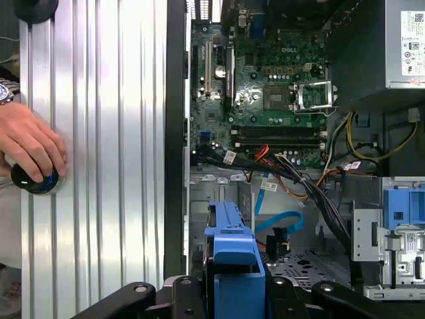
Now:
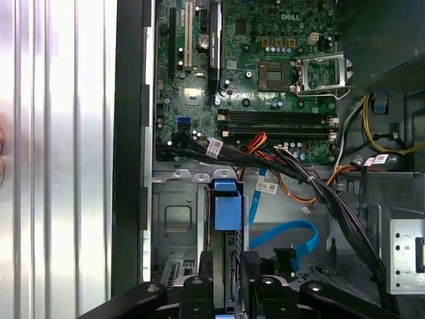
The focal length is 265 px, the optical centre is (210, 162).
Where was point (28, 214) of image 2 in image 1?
[84, 207]
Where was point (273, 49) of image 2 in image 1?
[275, 76]
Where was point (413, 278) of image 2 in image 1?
[369, 249]
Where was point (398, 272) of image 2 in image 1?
[359, 246]
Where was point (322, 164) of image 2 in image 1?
[314, 167]
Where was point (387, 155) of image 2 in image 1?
[360, 162]
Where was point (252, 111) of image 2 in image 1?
[258, 126]
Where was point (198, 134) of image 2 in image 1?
[216, 145]
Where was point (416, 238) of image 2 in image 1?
[372, 223]
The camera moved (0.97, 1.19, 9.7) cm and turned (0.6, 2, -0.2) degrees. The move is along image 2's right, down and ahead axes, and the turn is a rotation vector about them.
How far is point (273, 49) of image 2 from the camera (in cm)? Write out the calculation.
Match in image 1: (275, 76)
Lens distortion: small
Without the rotation = (275, 76) rotated by (-0.6, -2, 0.2) degrees = (265, 80)
Disparity in y = 80 - 49 = 31 px
Pixels from centre = 80 - 162 = -82 px
Depth = (focal length × move down - pixels from centre × move ahead) / disparity = (265 × 1.19 - (-82) × 9.7) / 31 = (315.35 - (-795.4)) / 31 = 1110.75 / 31 = 35.8 cm
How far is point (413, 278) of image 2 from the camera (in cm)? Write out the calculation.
Match in image 1: (369, 249)
Lens distortion: small
Without the rotation = (369, 249) rotated by (-0.6, -2, 0.2) degrees = (357, 251)
Disparity in x = 357 - 413 = -56 px
Pixels from centre = 357 - 210 = 147 px
Depth = (focal length × move right - pixels from centre × move ahead) / disparity = (265 × 0.97 - 147 × 9.7) / (-56) = (257.05 - 1425.9) / (-56) = -1168.85 / (-56) = 20.9 cm
